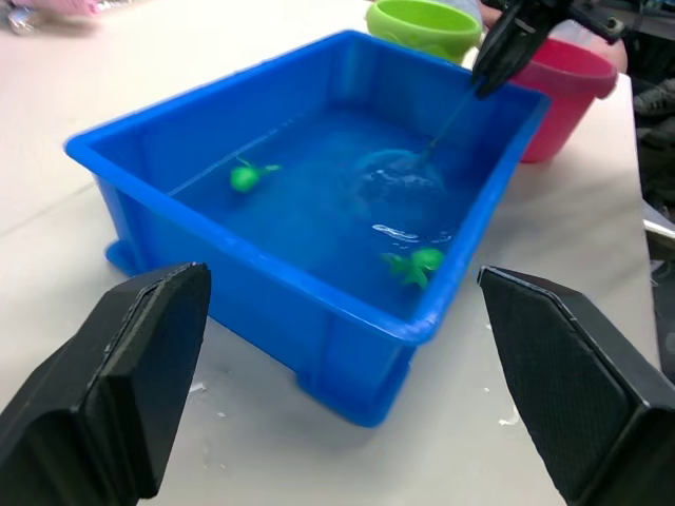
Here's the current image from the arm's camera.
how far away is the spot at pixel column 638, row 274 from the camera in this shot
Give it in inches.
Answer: The camera is 12.6 inches from the spot at pixel column 638, row 274.
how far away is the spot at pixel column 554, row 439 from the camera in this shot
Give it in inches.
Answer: The camera is 2.7 inches from the spot at pixel column 554, row 439.
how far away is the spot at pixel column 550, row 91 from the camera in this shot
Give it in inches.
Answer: The camera is 13.8 inches from the spot at pixel column 550, row 91.
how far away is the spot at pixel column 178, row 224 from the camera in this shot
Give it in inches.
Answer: The camera is 6.9 inches from the spot at pixel column 178, row 224.
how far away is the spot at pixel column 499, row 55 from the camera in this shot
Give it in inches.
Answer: The camera is 11.9 inches from the spot at pixel column 499, row 55.
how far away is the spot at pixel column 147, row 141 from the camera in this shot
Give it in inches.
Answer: The camera is 8.9 inches from the spot at pixel column 147, row 141.
